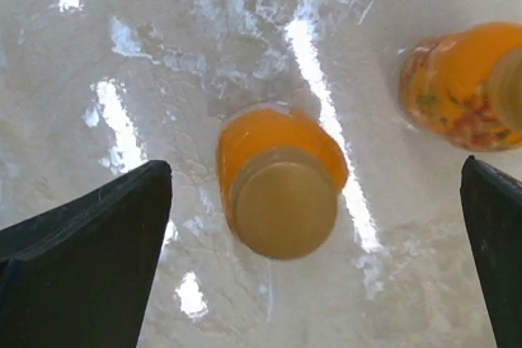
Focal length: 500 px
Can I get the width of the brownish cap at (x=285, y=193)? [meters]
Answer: The brownish cap at (x=285, y=193): about 0.038 meters.
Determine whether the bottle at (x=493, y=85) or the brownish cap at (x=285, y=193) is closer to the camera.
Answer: Looks like the brownish cap.
